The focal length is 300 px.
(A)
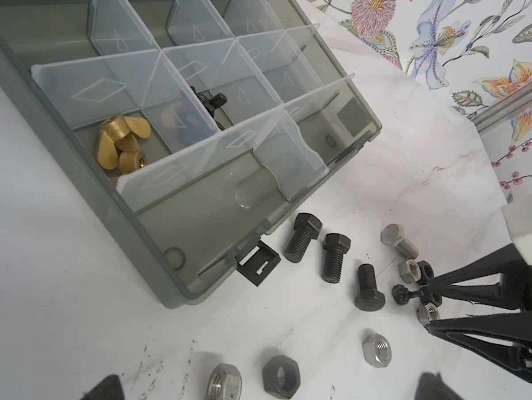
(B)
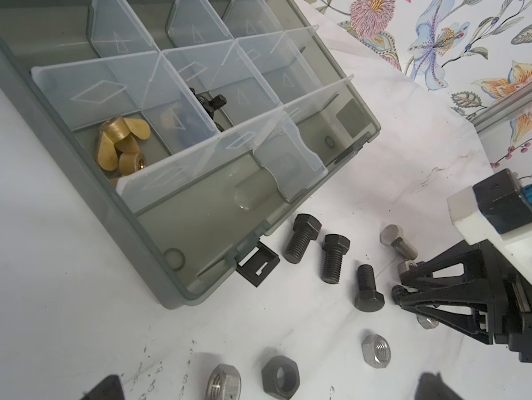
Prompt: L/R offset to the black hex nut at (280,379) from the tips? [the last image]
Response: Right 8mm

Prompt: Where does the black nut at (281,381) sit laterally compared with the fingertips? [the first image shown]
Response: Right 9mm

